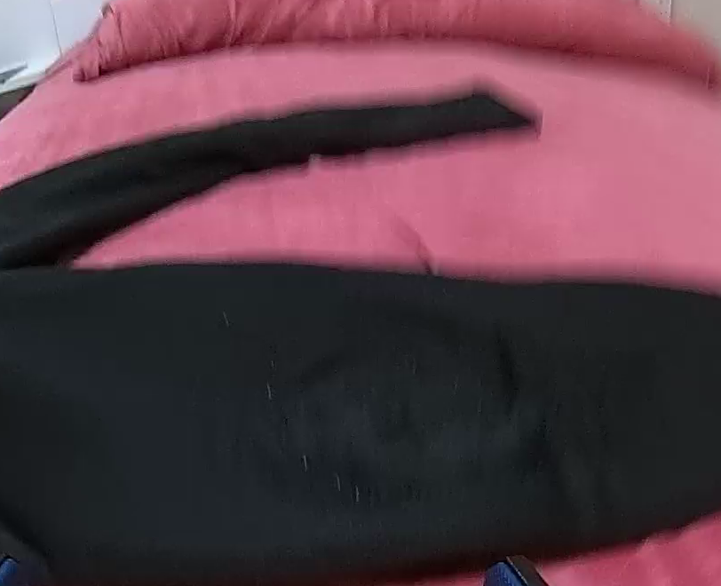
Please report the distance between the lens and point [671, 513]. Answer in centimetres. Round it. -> About 22 centimetres
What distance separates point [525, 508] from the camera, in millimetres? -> About 213 millimetres
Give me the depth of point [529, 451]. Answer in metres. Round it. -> About 0.24 metres
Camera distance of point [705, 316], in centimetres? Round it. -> About 34 centimetres
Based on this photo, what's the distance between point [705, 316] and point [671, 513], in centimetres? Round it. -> About 18 centimetres
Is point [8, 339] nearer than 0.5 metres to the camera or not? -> Yes
